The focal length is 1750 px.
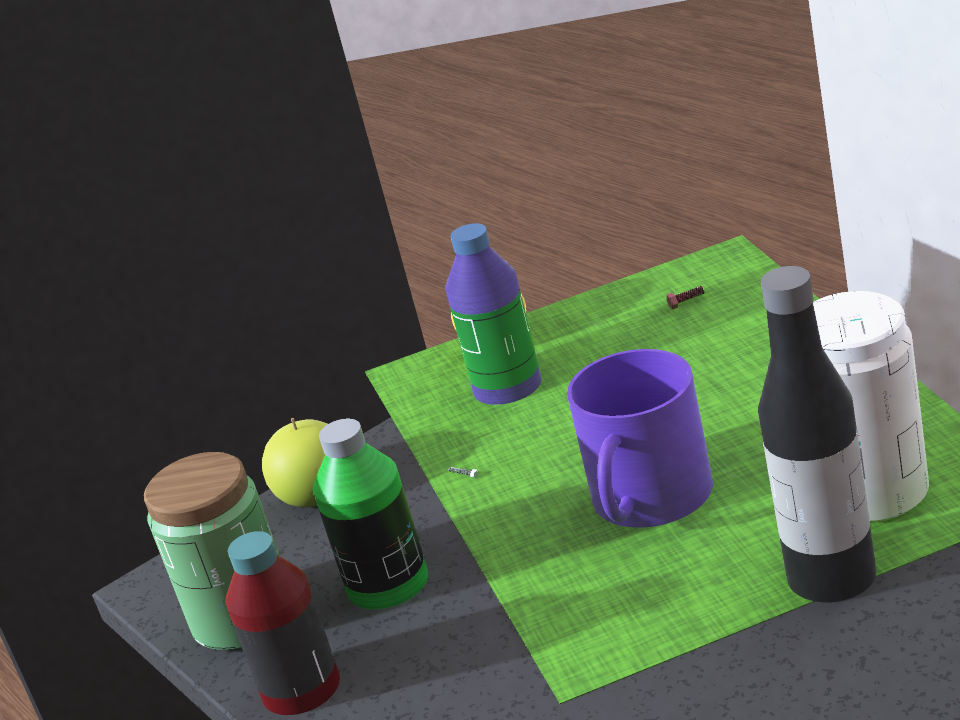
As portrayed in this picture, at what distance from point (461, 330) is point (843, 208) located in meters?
0.520

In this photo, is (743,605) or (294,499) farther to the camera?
(294,499)

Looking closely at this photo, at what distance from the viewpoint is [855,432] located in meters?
1.113

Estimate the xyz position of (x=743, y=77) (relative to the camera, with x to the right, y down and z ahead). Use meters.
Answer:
(0.566, -0.607, 3.751)

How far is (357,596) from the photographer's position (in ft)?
4.149

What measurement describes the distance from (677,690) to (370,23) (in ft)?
11.233

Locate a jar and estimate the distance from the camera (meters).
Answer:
(201, 535), 1.202 meters

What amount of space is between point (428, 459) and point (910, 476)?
0.402m

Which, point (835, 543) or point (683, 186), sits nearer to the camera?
point (835, 543)

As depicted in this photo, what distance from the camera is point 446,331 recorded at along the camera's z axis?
3073mm

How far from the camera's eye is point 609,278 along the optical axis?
3106 mm

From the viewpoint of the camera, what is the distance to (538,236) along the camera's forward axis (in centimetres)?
331.4

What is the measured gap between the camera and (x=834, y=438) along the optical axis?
1096 millimetres

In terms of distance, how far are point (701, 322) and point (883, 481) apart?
345mm

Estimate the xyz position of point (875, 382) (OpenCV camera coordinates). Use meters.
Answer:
(0.262, 0.015, 1.156)

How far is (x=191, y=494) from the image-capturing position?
3.970 ft

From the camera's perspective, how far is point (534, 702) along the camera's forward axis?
3.739 feet
